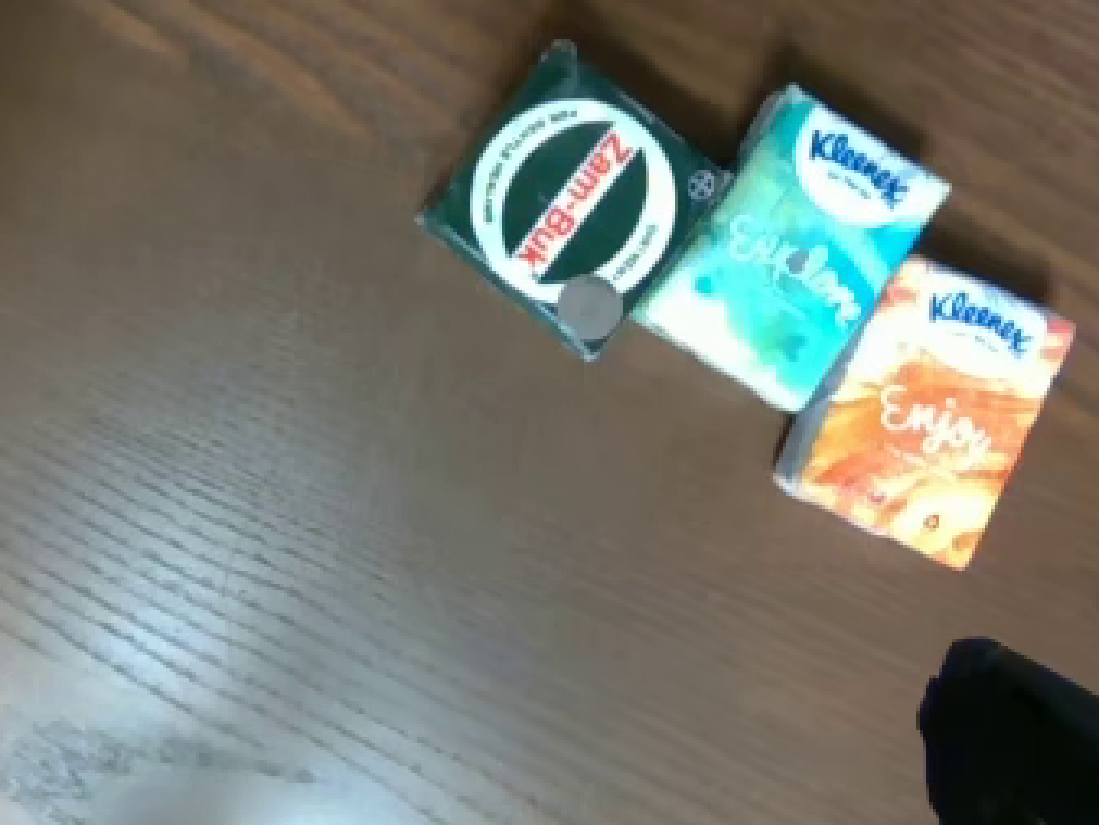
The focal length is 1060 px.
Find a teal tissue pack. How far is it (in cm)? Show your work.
Pixel: (764, 298)
Edges: (715, 367), (866, 134)
Span in the image = sqrt((866 - 715)^2 + (367 - 134)^2) = 278 px
Actual span: about 7.3 cm
Distance from the camera = focal length * actual span / span in the image = 1060 * 7.3 / 278 = 27.8 cm
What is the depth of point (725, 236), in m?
0.280
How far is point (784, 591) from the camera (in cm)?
31.5
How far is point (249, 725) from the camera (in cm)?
32.1
